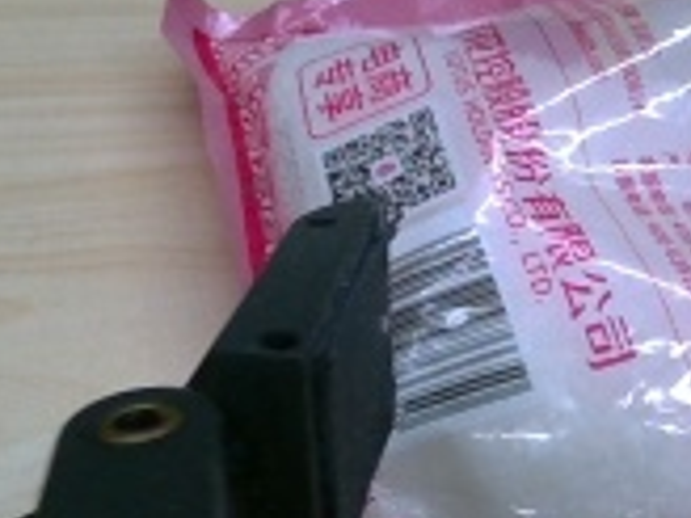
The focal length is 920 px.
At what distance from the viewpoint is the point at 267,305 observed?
0.087m

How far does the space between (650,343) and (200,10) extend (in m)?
0.124

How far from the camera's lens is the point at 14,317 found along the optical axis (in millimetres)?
178

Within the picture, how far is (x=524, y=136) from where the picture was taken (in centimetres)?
15.6

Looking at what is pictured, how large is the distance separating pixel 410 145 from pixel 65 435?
0.096 metres

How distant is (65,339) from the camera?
6.89 inches

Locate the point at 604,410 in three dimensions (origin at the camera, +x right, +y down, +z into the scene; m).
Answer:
(0.039, 0.023, 0.132)

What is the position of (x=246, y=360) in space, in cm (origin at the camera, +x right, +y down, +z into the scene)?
(-0.8, 0.8, 7.9)

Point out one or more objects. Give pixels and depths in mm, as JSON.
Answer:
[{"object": "bag", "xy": [684, 254], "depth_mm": 145}]

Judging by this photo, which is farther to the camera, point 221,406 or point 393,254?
point 393,254

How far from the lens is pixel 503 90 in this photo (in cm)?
16.2

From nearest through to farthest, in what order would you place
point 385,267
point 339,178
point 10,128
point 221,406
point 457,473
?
point 221,406 → point 385,267 → point 457,473 → point 339,178 → point 10,128

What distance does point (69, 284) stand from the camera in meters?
0.183

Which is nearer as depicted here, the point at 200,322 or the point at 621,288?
the point at 621,288

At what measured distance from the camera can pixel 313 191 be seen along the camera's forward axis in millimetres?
162

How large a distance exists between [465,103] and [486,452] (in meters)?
0.063

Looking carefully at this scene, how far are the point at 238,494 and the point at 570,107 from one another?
0.106m

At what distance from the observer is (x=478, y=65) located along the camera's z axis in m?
0.166
